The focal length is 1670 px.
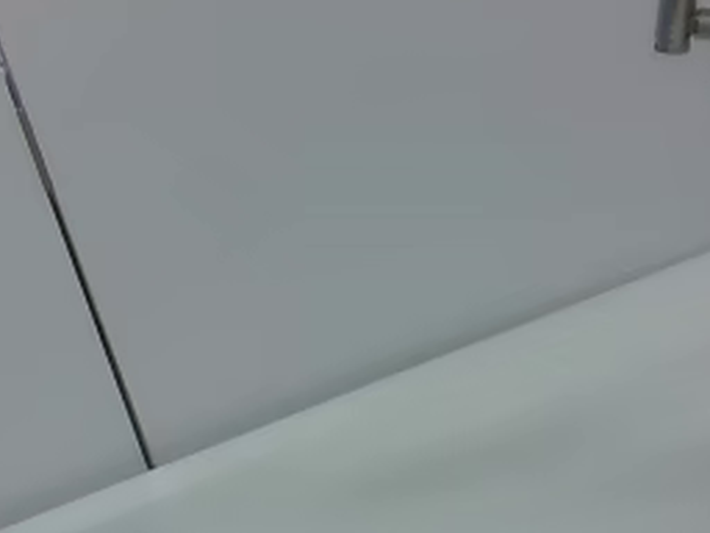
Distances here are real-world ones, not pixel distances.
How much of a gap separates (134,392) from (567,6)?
0.330m

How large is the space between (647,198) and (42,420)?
382mm

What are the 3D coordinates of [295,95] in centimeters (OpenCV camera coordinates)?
(-3.3, -9.4, 93.8)

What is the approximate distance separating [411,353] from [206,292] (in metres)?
0.130

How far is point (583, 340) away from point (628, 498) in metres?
0.232

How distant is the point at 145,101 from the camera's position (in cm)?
91.2

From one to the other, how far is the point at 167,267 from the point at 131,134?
0.247 feet

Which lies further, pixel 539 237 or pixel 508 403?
pixel 539 237

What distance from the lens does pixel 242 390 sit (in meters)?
0.954

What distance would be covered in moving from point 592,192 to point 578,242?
0.099ft

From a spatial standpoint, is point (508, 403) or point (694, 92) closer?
point (508, 403)

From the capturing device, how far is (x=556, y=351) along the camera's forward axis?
93.1 centimetres

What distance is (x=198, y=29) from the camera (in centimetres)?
91.5

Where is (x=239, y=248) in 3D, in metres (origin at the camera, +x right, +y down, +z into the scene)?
(-0.064, -0.010, 0.941)

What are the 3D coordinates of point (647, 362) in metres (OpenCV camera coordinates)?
(0.151, 0.050, 0.871)

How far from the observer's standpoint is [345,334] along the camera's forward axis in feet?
3.180

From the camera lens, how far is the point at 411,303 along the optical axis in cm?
97.9

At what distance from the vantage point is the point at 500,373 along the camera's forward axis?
0.921 m

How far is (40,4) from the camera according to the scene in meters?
0.886

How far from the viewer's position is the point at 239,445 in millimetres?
929
